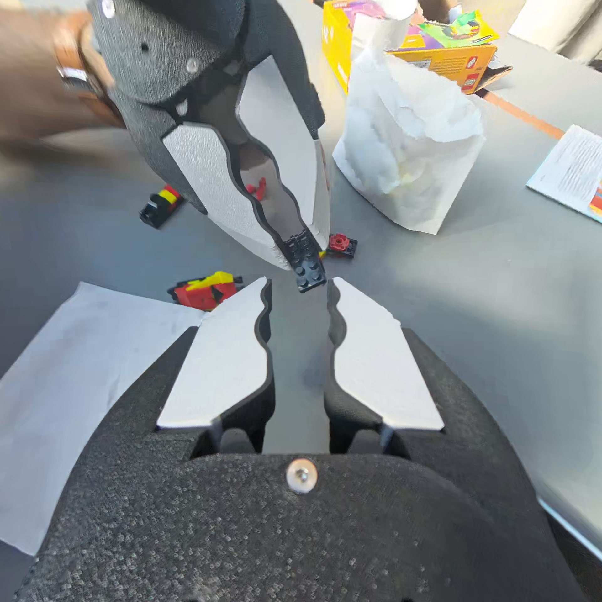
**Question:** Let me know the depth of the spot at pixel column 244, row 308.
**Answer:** Roughly 10.2 centimetres from the viewpoint.

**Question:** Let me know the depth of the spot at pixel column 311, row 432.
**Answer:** Roughly 15.4 centimetres from the viewpoint.

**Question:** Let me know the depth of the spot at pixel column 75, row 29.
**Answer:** Roughly 16.4 centimetres from the viewpoint.

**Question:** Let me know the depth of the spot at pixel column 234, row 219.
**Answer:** Roughly 13.8 centimetres from the viewpoint.

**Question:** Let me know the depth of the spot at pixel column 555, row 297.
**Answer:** Roughly 19.2 centimetres from the viewpoint.

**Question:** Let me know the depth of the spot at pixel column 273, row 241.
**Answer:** Roughly 13.9 centimetres from the viewpoint.

